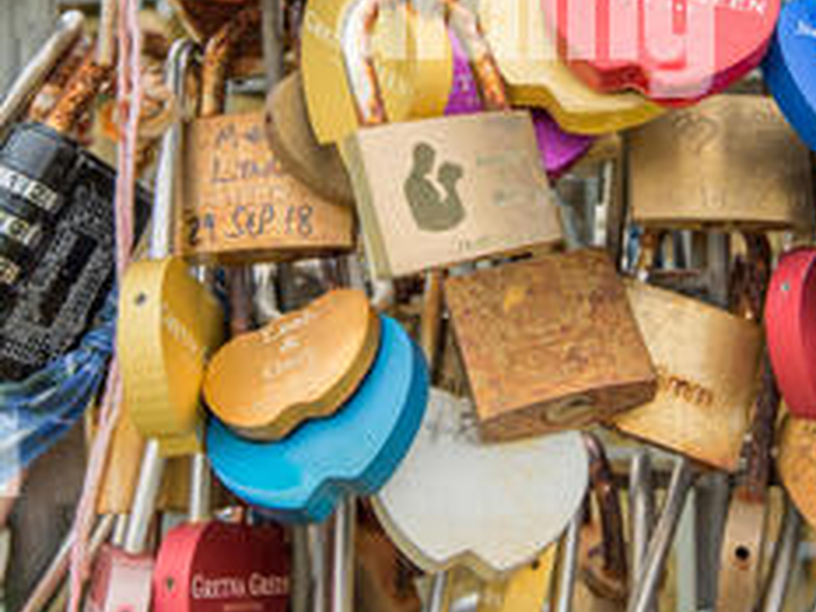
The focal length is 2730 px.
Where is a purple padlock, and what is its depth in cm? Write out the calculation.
Pixel: (541, 124)
Endpoints: (453, 71), (579, 159)
Size in pixels = √((579 - 453)² + (159 - 71)²) = 154 px
Physical size ≈ 2.8 cm
Distance from the camera = focal length × physical size / size in pixels = 2730 × 2.8 / 154 = 49.6 cm
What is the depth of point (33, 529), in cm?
56.5
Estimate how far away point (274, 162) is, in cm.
52.0
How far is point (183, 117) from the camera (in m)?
0.533
